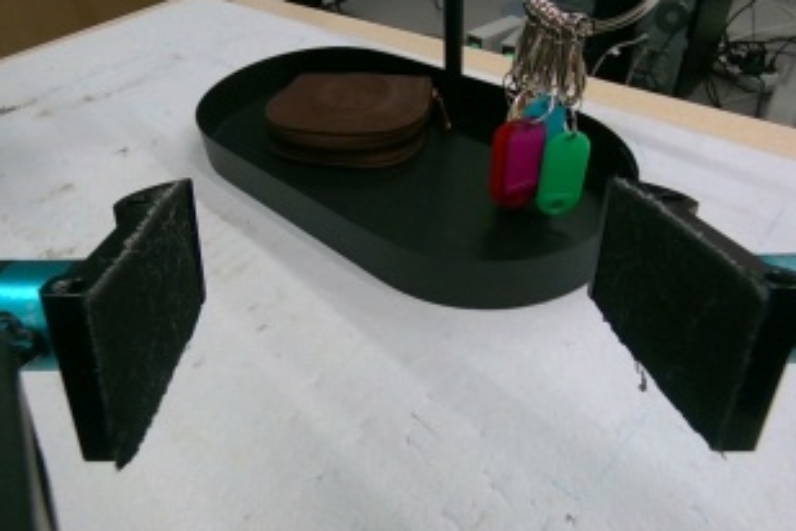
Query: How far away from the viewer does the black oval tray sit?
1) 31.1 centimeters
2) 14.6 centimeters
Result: 1
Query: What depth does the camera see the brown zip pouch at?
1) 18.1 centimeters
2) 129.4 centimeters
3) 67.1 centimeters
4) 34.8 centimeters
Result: 4
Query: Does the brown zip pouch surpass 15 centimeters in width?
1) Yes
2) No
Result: 2
